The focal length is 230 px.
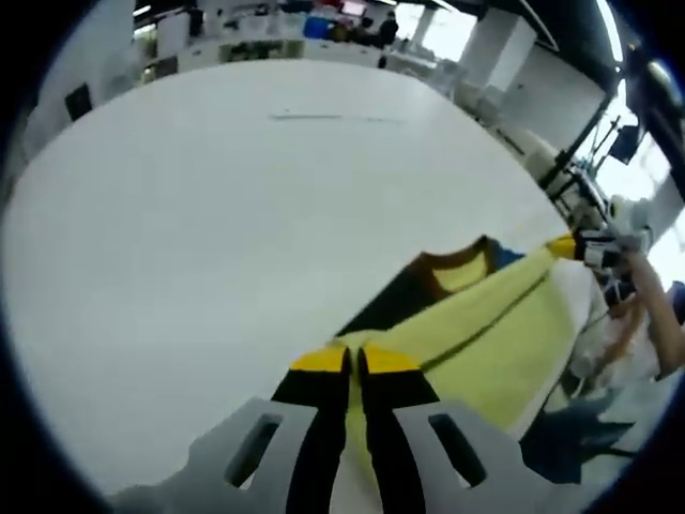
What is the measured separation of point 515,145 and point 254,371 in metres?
4.829

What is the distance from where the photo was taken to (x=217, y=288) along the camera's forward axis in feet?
0.540

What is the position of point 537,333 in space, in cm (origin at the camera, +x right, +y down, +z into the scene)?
(23.1, 10.1, 19.8)

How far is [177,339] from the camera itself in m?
0.131

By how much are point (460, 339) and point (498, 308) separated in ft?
0.223

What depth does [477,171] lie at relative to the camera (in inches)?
15.72

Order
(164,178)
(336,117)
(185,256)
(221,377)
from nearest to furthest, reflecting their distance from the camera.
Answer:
1. (221,377)
2. (185,256)
3. (164,178)
4. (336,117)

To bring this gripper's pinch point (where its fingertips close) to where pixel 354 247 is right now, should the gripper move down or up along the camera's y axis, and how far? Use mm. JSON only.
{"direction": "up", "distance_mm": 54}

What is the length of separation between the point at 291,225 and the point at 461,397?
0.734ft

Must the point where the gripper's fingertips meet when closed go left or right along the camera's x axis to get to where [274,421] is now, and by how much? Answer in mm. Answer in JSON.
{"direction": "left", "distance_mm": 22}

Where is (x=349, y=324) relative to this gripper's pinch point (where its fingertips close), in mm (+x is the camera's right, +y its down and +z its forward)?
(1, 8, 51)

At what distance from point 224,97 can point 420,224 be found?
480mm

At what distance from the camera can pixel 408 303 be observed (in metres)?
0.196

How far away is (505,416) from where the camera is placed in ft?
0.440

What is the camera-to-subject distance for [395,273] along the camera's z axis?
21.5 cm

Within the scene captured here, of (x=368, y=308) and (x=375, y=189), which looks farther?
(x=375, y=189)

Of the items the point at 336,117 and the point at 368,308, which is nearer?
the point at 368,308

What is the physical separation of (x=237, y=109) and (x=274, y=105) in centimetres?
7.5

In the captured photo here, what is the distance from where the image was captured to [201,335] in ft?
0.460

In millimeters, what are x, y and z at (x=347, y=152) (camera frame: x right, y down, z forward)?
(-7, -144, 309)

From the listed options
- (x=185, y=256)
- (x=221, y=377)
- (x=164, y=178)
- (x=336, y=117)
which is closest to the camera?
(x=221, y=377)

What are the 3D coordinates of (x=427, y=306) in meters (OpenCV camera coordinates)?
(0.071, 0.051, 0.200)

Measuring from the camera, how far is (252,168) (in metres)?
0.249

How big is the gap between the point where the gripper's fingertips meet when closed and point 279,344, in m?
0.063

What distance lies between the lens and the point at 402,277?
0.203 m

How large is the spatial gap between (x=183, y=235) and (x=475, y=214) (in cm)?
38.0
